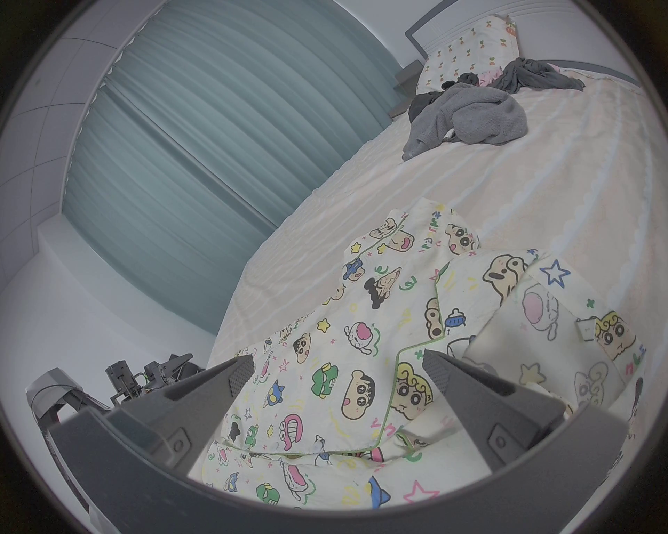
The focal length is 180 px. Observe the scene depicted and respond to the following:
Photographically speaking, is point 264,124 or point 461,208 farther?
point 264,124

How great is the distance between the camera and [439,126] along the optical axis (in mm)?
319

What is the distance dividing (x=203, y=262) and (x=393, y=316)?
1.86 meters

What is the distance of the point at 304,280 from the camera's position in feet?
1.39

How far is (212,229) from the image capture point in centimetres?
135.6

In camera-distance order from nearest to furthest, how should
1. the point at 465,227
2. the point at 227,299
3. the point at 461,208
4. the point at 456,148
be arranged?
the point at 465,227
the point at 461,208
the point at 456,148
the point at 227,299

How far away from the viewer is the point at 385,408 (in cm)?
13.2

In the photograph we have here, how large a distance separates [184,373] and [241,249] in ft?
4.80

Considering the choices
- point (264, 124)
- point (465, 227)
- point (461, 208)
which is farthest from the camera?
point (264, 124)

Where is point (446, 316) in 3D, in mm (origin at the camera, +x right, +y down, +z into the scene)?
(102, 44, 143)

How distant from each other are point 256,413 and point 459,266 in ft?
1.24

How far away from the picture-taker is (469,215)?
0.20 m

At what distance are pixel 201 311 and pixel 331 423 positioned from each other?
2.24m

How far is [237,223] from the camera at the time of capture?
136.8 cm

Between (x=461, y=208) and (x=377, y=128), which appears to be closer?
(x=461, y=208)

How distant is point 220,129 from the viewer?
3.169ft

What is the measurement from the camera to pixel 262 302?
54.2 cm

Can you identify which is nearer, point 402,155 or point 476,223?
point 476,223

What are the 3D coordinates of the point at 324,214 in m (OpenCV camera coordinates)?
(-0.032, -0.188, 0.623)

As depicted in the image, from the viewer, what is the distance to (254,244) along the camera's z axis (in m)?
1.48

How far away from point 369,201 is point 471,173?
0.799 ft

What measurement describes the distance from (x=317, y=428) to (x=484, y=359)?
0.19 meters

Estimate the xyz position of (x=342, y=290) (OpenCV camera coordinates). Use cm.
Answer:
(1.3, 3.3, 26.0)
